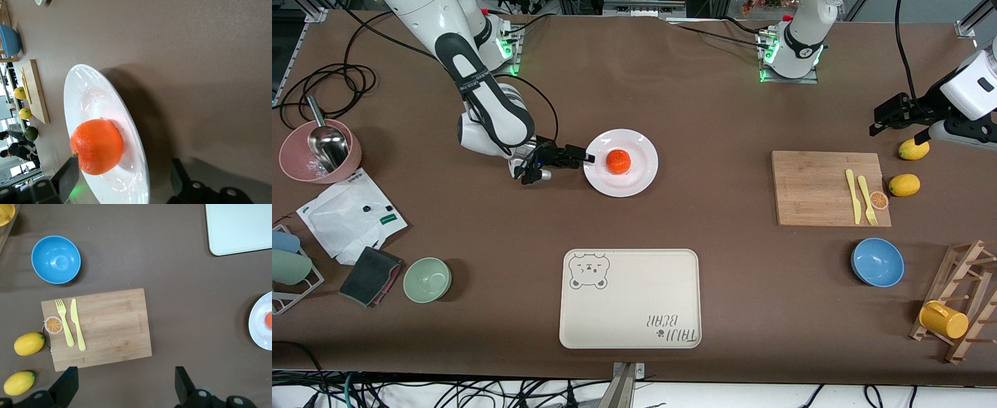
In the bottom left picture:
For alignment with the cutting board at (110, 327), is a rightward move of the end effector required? No.
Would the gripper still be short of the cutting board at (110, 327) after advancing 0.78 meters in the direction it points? No.
